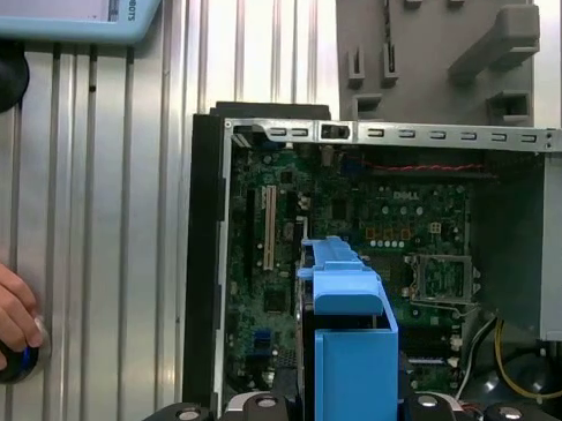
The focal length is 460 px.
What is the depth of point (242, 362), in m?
0.466
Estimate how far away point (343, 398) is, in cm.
11.4
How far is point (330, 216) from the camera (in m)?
0.477
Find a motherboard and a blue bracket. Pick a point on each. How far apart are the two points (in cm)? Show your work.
Motherboard: at (402, 216), depth ≈ 47.7 cm
Blue bracket: at (356, 360), depth ≈ 11.4 cm
Difference across the image ≈ 8.7 cm
Depth difference = 47.7 - 11.4 = 36.3 cm
Distance = sqrt(difference across the image^2 + depth difference^2) = sqrt(8.7^2 + 36.3^2) = 37.3 cm
